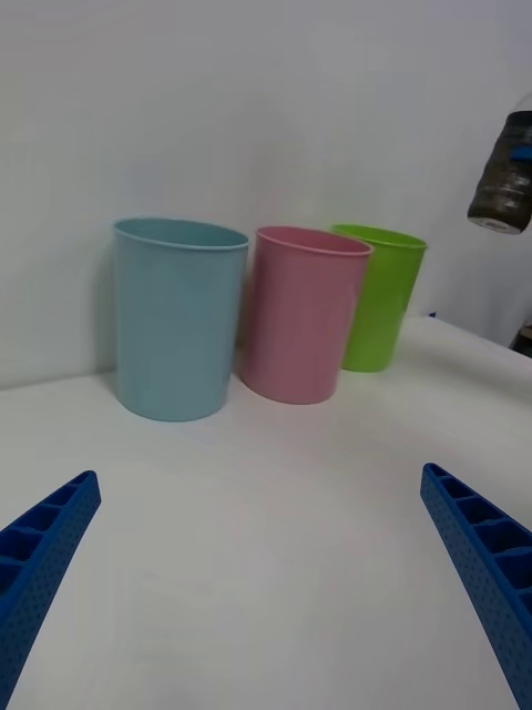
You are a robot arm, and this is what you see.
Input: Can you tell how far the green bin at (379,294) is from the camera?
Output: The depth is 66.1 cm.
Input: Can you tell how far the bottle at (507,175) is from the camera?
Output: The depth is 42.3 cm.
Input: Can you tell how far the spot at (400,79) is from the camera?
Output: The depth is 68.6 cm.
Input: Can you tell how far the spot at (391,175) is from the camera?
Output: The depth is 77.0 cm.
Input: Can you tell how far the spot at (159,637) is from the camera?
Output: The depth is 29.4 cm.
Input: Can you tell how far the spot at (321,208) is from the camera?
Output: The depth is 70.0 cm.
